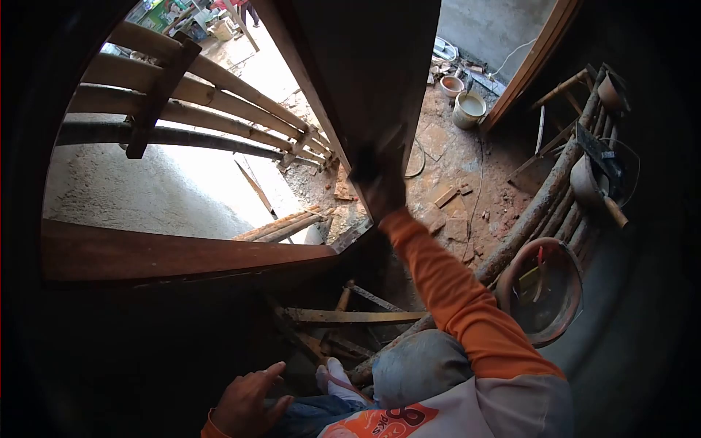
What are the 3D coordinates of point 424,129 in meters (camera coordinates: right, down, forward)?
(0.746, -1.019, 2.150)

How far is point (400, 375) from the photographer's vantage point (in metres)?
0.208

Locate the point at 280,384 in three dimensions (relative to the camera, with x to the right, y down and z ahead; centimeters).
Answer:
(-11.3, 24.5, 26.8)

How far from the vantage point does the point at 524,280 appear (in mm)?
380

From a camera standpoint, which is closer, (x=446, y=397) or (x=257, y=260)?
(x=446, y=397)

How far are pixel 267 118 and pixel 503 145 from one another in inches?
97.90

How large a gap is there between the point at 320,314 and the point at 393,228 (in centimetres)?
51.0

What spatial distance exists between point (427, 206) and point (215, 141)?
1.879 m

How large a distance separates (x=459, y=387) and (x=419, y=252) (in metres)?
0.228

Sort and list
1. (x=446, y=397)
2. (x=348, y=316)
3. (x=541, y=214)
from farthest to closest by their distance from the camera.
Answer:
1. (x=348, y=316)
2. (x=541, y=214)
3. (x=446, y=397)

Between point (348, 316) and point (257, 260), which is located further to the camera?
point (348, 316)

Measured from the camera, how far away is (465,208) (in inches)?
79.12

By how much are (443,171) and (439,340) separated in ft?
6.981

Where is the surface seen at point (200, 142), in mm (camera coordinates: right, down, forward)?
(-435, -234, 495)

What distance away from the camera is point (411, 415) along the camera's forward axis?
18.4 cm

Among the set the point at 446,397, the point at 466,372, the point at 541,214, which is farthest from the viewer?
the point at 541,214

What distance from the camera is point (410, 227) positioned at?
0.367m

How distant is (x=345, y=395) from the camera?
0.458m

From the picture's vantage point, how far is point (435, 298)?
0.343 meters

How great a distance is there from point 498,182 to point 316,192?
1939mm

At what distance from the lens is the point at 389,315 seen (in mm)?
1000

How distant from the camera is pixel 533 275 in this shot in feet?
1.242

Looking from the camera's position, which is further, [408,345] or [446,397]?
[408,345]
